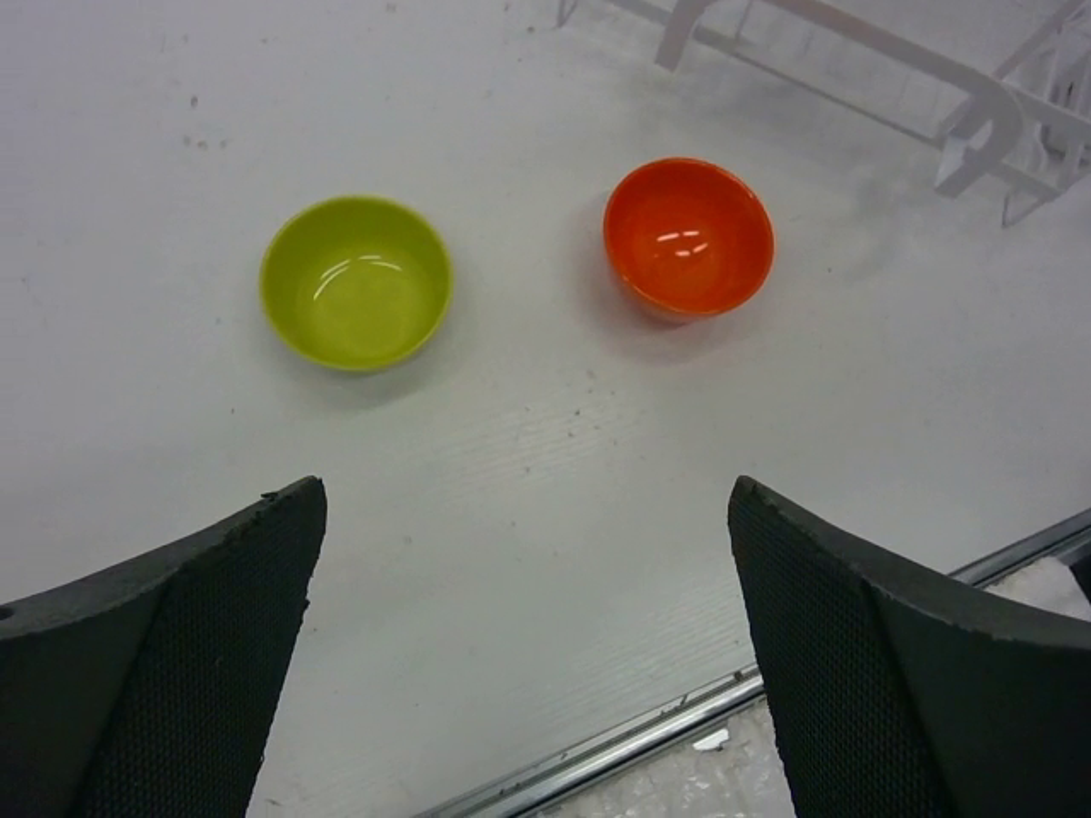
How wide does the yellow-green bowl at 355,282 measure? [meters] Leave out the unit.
0.112

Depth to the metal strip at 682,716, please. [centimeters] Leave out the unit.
39.7

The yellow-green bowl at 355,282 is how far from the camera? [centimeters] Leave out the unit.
43.3

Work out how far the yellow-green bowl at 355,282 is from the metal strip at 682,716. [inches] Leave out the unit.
13.4

